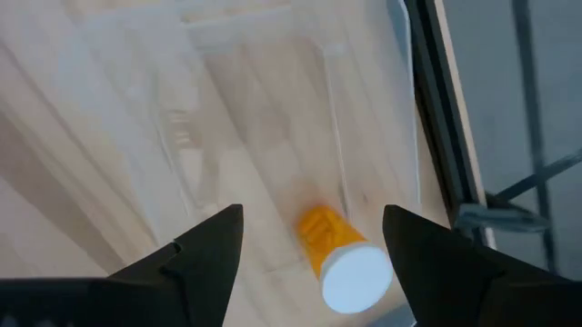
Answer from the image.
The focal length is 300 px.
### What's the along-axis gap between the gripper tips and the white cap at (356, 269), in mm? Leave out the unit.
47

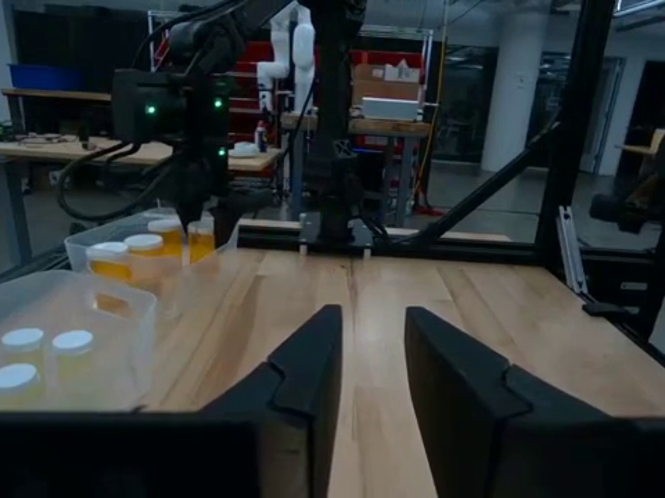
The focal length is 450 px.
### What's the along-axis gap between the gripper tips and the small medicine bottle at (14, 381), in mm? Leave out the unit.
147

